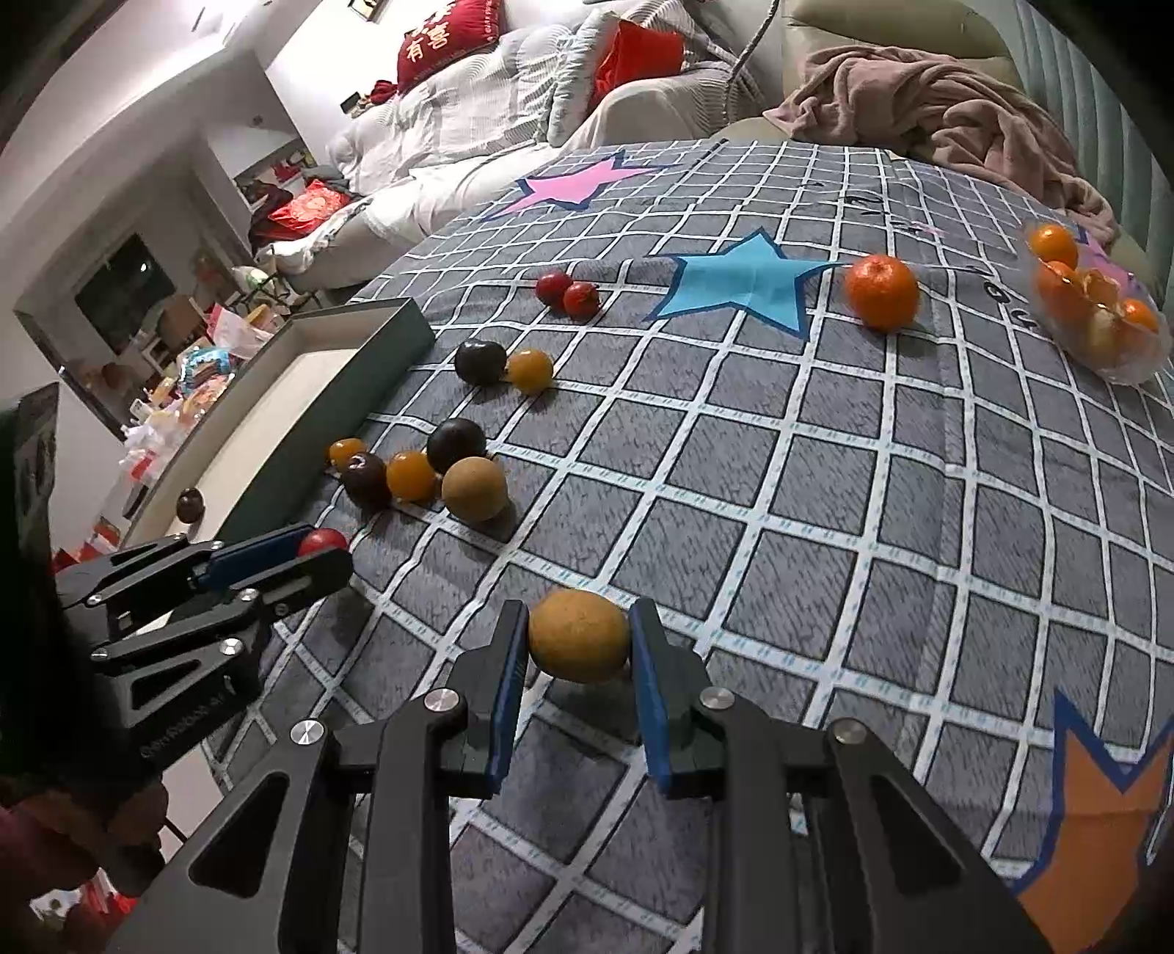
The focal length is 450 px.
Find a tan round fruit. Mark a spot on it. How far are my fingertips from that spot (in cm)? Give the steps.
Where the fingertips would meet: at (579, 623), depth ≈ 12.9 cm
Tan round fruit: at (580, 635), depth ≈ 10.3 cm
Ahead = object depth − fingertip depth = 10.3 − 12.9 = -2.6 cm
Right of the fingertips ≈ 0.0 cm
Down from the fingertips ≈ -0.4 cm
Distance = √(ahead² + right² + down²) = √((-2.6)² + 0.0² + (-0.4)²) = 2.6 cm
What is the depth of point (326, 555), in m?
0.150
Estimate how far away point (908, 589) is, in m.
0.109
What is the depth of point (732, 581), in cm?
13.3
